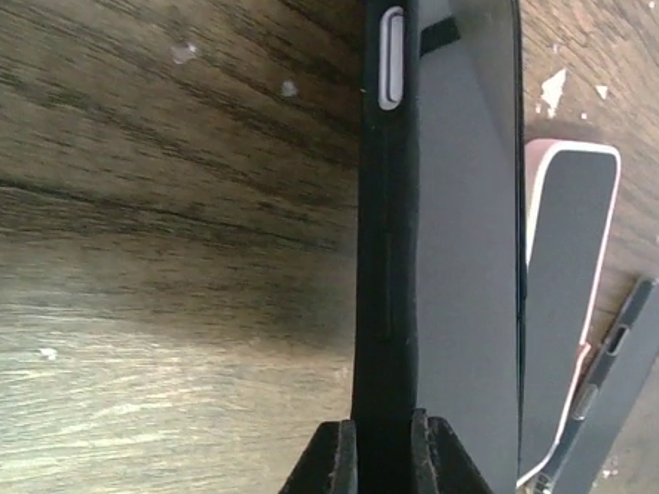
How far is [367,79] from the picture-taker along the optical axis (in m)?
0.099

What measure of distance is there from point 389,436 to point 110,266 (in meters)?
0.064

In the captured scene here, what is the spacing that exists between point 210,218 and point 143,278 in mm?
19

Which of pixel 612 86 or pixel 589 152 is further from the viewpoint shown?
pixel 612 86

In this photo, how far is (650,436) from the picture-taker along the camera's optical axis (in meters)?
0.446

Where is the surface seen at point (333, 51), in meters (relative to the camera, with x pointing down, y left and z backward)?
(-0.046, -0.001, -0.138)

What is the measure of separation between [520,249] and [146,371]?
0.132m

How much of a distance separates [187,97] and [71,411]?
0.066 metres

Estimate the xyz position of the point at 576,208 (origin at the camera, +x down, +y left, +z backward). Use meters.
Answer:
(-0.015, -0.097, -0.220)

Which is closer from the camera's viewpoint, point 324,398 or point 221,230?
point 221,230

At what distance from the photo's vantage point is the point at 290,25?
0.421 ft

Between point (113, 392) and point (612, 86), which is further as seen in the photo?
point (612, 86)

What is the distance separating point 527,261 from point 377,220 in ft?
0.417

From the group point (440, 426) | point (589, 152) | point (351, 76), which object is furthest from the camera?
point (589, 152)

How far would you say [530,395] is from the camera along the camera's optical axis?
24.0cm

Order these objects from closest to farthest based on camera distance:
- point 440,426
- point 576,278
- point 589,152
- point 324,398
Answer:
point 440,426
point 324,398
point 589,152
point 576,278

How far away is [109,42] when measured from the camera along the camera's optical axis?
10.5cm

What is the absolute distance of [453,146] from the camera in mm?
149

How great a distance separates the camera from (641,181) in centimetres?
29.2

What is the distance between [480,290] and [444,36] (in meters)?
0.074

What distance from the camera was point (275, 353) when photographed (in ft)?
0.495

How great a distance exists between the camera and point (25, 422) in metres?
0.113

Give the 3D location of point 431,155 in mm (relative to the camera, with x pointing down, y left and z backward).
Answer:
(-22, -25, -139)
